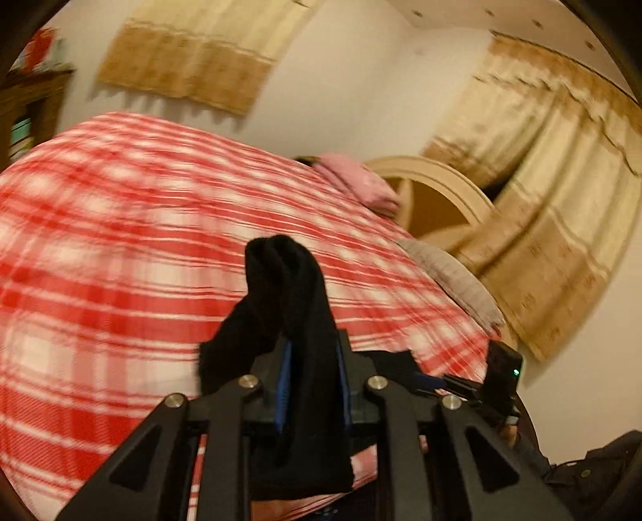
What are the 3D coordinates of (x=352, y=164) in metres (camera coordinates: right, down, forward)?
(0.254, -0.695, 1.444)

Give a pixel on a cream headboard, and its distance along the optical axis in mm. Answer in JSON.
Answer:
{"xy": [441, 191], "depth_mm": 1300}

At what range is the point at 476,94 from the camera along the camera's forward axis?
105.0 cm

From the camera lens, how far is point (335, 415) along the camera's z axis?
0.290 ft

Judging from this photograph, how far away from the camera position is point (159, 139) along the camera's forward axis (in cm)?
68.5

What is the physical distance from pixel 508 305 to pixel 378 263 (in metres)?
0.782

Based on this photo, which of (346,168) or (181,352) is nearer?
(181,352)

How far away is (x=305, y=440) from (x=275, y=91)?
235.7cm

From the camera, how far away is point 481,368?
481 mm

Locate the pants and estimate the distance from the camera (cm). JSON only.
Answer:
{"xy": [297, 304], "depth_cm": 11.0}

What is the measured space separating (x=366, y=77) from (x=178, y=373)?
2713 millimetres

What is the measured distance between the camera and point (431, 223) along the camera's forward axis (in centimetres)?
135.5

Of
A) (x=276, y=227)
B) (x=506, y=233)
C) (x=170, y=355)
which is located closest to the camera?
(x=170, y=355)

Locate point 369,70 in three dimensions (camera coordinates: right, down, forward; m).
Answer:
(0.568, -2.028, 1.787)

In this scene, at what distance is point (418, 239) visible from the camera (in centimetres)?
142.3

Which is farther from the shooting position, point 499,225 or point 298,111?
point 298,111

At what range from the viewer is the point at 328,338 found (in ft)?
0.345

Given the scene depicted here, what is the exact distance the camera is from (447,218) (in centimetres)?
126.8

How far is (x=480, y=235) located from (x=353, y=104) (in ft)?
6.071
